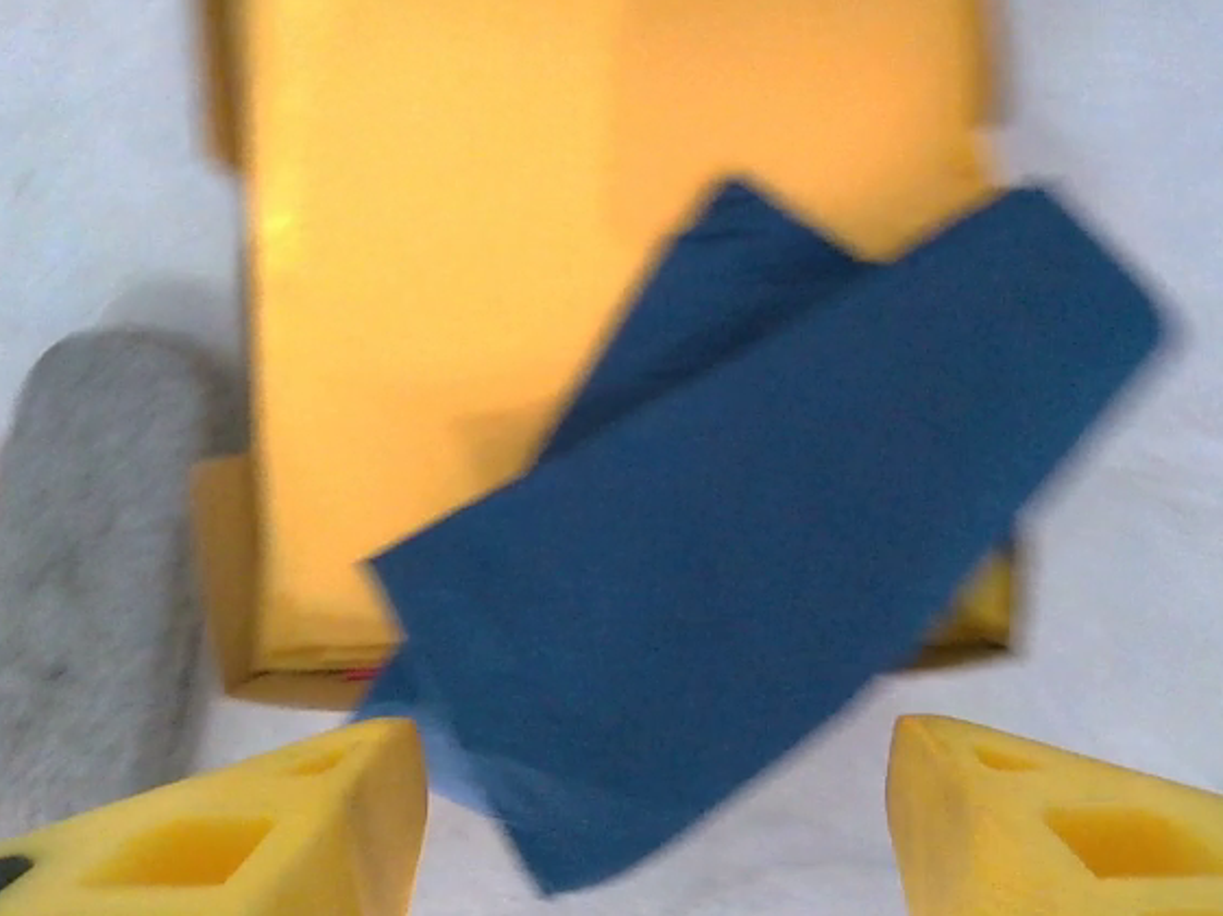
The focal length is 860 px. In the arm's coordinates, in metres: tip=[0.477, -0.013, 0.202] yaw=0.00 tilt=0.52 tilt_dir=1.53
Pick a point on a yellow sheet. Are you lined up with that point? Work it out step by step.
Yellow sheet: at (482, 129)
Spot straight below the gripper: (639, 587)
Offset right in the image: about -0.043 m
Offset up in the image: about 0.133 m
Image right, in the arm's axes = (cos(yaw), sin(yaw)) = (cos(0.00), sin(0.00)) = (1.000, 0.000)
Image up, in the arm's axes = (-sin(yaw), cos(yaw)) = (0.000, 1.000)
Move = offset right * image right + offset up * image up = -0.043 * (1.000, 0.000) + 0.133 * (0.000, 1.000) = (-0.043, 0.133) m
Goal = tip + move = (0.477, -0.013) + (-0.043, 0.133) = (0.434, 0.120) m
Distance to move = sqrt((-0.043)^2 + 0.133^2) = 0.140 m
Lined up (within 0.02 m)? 0.140 >= 0.02, so no
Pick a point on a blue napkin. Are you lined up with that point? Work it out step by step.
Blue napkin: at (910, 380)
Spot straight below the gripper: (639, 587)
Offset right in the image: about 0.071 m
Offset up in the image: about 0.058 m
Image right, in the arm's axes = (cos(yaw), sin(yaw)) = (cos(0.00), sin(0.00)) = (1.000, 0.000)
Image up, in the arm's axes = (-sin(yaw), cos(yaw)) = (0.000, 1.000)
Move = offset right * image right + offset up * image up = 0.071 * (1.000, 0.000) + 0.058 * (0.000, 1.000) = (0.071, 0.058) m
Goal = tip + move = (0.477, -0.013) + (0.071, 0.058) = (0.548, 0.045) m
Distance to move = sqrt(0.071^2 + 0.058^2) = 0.092 m
Lined up (within 0.02 m)? 0.092 >= 0.02, so no
